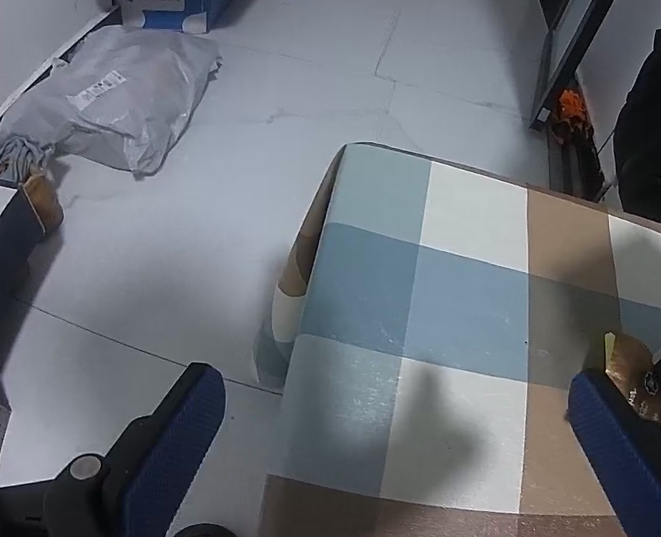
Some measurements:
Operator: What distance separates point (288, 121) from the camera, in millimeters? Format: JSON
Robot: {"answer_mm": 895}
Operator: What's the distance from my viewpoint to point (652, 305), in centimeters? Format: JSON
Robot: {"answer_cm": 22.6}
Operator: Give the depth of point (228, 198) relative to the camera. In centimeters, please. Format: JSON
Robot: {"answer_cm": 77.4}
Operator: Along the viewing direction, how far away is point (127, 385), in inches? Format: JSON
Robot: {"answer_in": 23.1}
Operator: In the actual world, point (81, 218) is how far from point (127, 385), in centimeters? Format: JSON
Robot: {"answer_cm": 31.6}
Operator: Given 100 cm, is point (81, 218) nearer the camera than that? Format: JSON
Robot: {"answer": true}
